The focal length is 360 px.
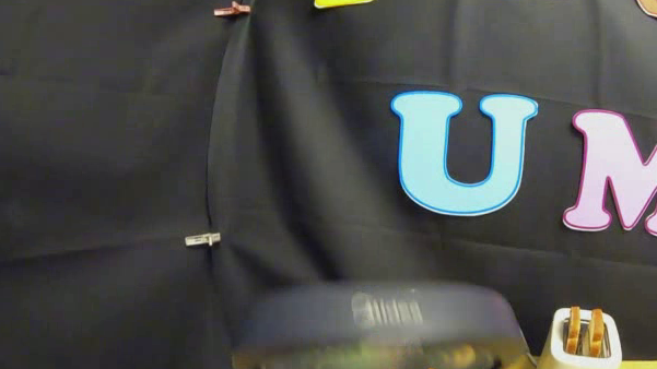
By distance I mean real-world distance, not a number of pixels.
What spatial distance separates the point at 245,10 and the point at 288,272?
2.960 ft

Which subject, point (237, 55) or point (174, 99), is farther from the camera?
point (237, 55)

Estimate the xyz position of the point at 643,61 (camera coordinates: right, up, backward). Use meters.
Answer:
(0.675, 0.353, -0.502)

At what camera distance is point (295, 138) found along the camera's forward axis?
2.869 ft

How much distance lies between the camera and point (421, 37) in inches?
30.05

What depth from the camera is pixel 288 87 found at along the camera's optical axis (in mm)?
892

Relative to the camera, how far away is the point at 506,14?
2.178 ft

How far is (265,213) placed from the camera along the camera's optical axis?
930 mm

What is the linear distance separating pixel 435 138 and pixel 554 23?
1.445 feet

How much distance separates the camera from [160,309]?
2.484ft

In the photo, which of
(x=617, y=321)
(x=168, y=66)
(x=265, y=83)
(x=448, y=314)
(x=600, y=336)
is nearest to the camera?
(x=448, y=314)

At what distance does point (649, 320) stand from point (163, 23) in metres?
1.471

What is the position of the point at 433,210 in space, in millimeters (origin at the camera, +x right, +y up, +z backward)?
(230, -63, -742)

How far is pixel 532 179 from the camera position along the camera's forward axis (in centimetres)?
64.5

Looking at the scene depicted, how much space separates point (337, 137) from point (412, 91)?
0.219 metres

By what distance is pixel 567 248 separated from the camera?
60.3cm

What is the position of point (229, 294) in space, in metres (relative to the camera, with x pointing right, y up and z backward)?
(-0.298, -0.341, -0.927)

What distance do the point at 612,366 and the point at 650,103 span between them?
0.638 meters

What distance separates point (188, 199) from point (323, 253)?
394mm

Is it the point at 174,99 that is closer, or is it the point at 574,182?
the point at 574,182

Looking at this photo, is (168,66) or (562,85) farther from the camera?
(168,66)

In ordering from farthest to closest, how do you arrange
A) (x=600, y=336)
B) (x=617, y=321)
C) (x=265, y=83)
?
(x=265, y=83), (x=617, y=321), (x=600, y=336)

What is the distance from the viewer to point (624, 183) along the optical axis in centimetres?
54.7
